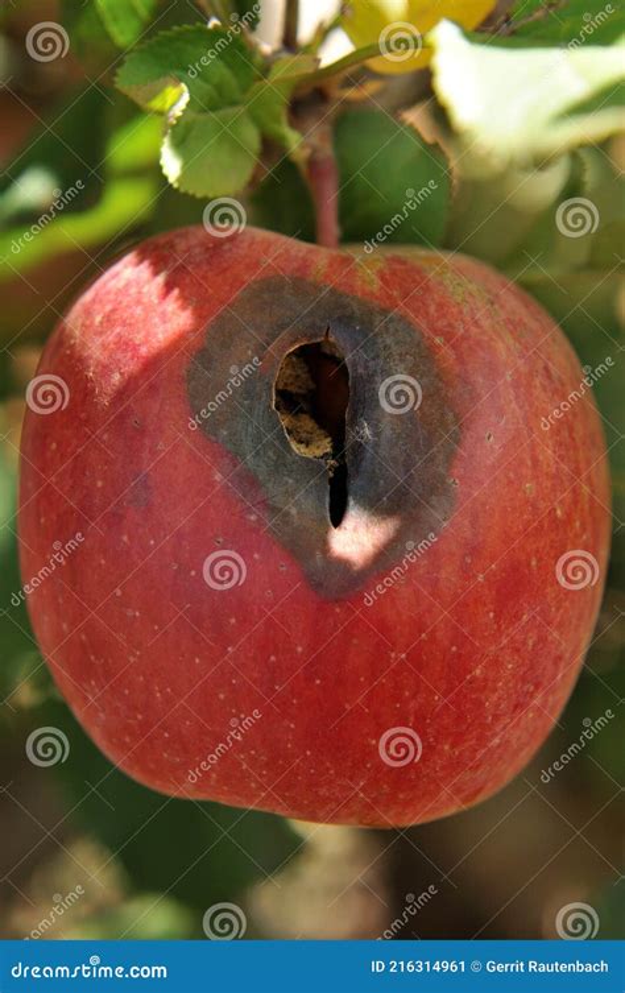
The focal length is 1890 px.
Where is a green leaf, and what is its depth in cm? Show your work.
Pixel: (212, 104)
Endpoints: (158, 36), (256, 164)
Span in the image = √((256 - 158)² + (164 - 36)²) = 161 px
Real span ≈ 2.0 cm
Distance from the camera = focal length · real span / span in the image = 1890 · 2.0 / 161 = 23.5 cm
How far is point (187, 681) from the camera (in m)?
0.23
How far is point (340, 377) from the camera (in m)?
0.24
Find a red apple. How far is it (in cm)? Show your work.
Pixel: (310, 524)
Endpoints: (94, 286), (526, 761)
Span in the image = √((526 - 94)² + (761 - 286)²) = 642 px
Real span ≈ 7.8 cm
Distance from the camera = focal length · real span / span in the image = 1890 · 7.8 / 642 = 23.0 cm
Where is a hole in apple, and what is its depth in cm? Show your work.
Pixel: (317, 412)
Endpoints: (305, 344), (336, 526)
Span in the image = √((336 - 305)² + (526 - 344)²) = 185 px
Real span ≈ 2.3 cm
Distance from the camera = focal length · real span / span in the image = 1890 · 2.3 / 185 = 23.5 cm
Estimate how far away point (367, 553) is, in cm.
22.5
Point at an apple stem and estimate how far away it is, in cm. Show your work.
Pixel: (325, 189)
Endpoints: (323, 128), (328, 247)
Span in the image = √((328 - 323)² + (247 - 128)²) = 119 px
Real span ≈ 1.6 cm
Distance from the camera = focal length · real span / span in the image = 1890 · 1.6 / 119 = 25.4 cm
